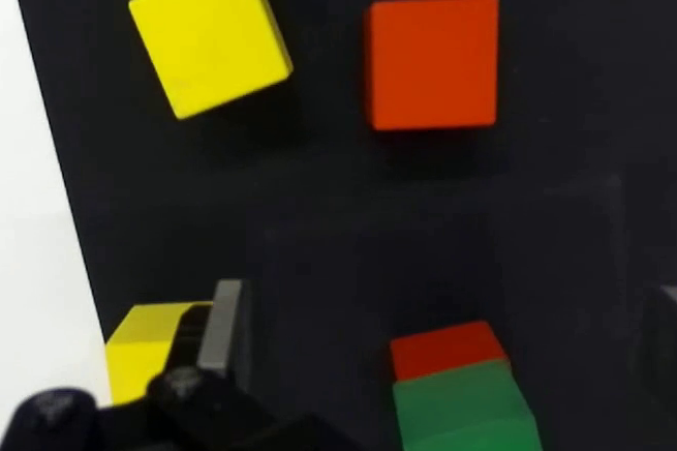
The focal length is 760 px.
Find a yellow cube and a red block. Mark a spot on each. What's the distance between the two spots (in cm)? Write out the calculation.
Yellow cube: at (204, 18), depth ≈ 29.4 cm
Red block: at (433, 352), depth ≈ 35.4 cm
Offset across the image ≈ 17.2 cm
Depth offset = 35.4 - 29.4 = 6.0 cm
Straight-line distance = √(offset across the image² + depth offset²) = √(17.2² + 6.0²) = 18.2 cm
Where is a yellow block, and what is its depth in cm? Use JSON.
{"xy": [140, 341], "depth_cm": 33.5}
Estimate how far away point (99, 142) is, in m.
0.36
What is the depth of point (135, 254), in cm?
37.4
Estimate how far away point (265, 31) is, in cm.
29.5
